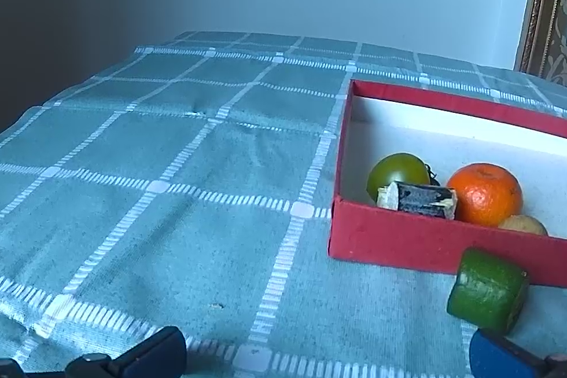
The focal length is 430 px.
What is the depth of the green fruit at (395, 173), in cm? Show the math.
Physical span ≈ 3.4 cm
Endpoints: (367, 183), (425, 164)
Apparent span = sqrt((425 - 367)^2 + (183 - 164)^2) = 61 px
Depth = focal length * physical span / apparent span = 430 * 3.4 / 61 = 24.0 cm
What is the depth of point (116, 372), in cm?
9.3
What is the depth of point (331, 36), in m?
0.811
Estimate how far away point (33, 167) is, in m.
0.255
